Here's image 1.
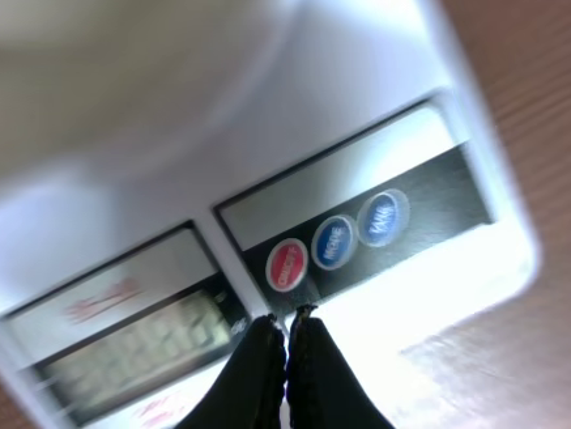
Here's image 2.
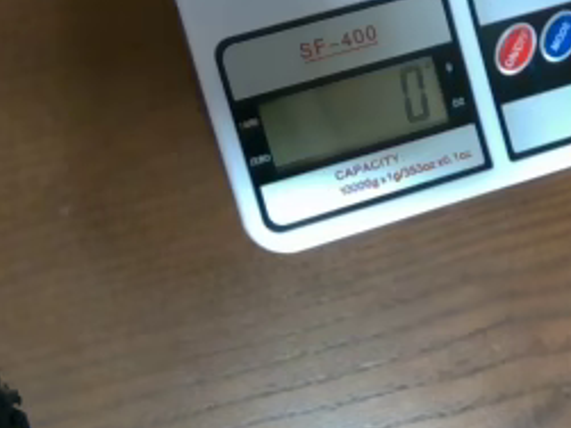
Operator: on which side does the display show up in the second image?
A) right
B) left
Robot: A
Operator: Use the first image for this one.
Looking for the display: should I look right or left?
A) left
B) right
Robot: A
